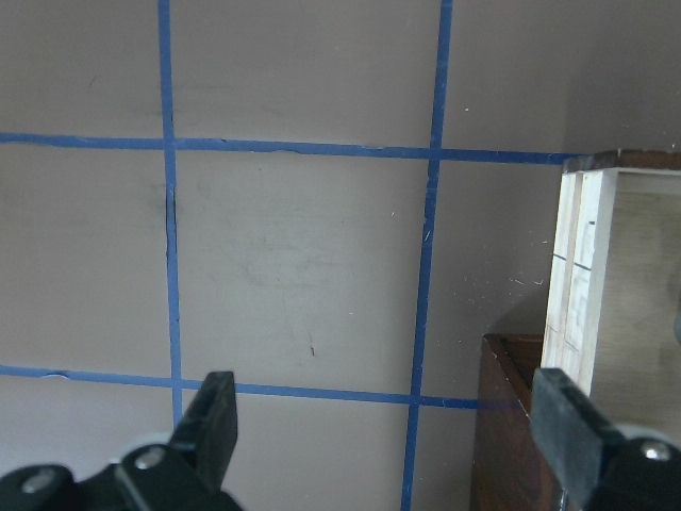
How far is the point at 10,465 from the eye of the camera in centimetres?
53.5

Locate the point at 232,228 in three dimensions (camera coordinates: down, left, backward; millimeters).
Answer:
(-24, 108, -463)

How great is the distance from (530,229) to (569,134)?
8.7 cm

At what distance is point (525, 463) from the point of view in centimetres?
33.3

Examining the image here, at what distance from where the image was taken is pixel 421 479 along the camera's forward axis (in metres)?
0.504

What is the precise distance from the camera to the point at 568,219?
12.40 inches

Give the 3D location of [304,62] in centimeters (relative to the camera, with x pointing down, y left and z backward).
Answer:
(-16.5, 3.8, -42.8)

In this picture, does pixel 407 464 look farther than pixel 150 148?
Yes

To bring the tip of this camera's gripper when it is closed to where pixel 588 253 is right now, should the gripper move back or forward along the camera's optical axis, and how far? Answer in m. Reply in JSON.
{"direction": "forward", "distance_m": 0.124}

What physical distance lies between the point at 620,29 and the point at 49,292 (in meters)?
0.569

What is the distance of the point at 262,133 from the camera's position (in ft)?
1.453

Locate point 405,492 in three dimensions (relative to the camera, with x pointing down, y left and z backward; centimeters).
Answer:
(24.4, -5.9, -50.8)

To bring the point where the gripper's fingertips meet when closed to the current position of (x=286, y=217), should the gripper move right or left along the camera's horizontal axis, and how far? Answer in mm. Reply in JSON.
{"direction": "left", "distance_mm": 68}

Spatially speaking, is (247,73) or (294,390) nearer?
(247,73)

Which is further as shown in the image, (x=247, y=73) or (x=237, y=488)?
(x=237, y=488)

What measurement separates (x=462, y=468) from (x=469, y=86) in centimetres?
36.6

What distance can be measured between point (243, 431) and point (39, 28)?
0.420 metres

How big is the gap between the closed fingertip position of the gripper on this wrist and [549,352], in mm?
220

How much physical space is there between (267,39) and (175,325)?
27.9 centimetres

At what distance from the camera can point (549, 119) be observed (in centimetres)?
42.4

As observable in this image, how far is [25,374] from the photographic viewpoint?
51.0cm

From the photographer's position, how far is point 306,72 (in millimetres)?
429

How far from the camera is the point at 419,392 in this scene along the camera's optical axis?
19.06 inches

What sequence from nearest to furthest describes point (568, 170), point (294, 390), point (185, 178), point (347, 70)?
point (568, 170), point (347, 70), point (185, 178), point (294, 390)

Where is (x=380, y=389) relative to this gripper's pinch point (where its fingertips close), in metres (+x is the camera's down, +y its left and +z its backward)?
(0.093, -0.020, -0.327)

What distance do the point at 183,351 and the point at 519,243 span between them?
338mm

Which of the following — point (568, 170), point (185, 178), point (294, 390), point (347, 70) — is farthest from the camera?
point (294, 390)
